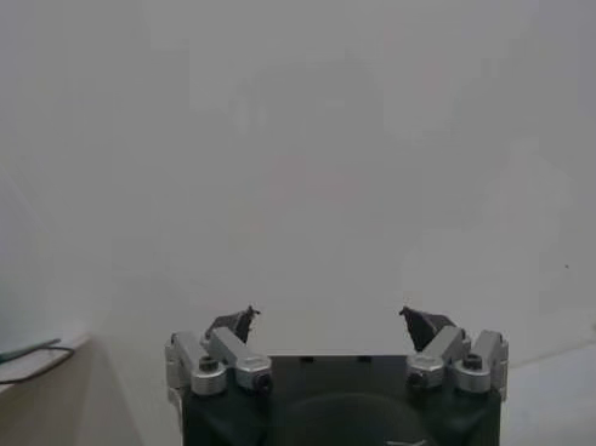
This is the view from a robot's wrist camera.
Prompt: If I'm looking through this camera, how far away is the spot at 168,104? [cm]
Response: 59.0 centimeters

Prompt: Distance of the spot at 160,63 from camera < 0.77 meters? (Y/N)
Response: Y

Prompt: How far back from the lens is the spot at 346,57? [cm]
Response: 57.9 centimeters

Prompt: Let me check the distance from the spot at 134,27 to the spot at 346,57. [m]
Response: 0.310 meters

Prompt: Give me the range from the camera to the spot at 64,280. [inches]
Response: 24.6 inches

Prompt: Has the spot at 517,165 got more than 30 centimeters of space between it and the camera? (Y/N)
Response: Y

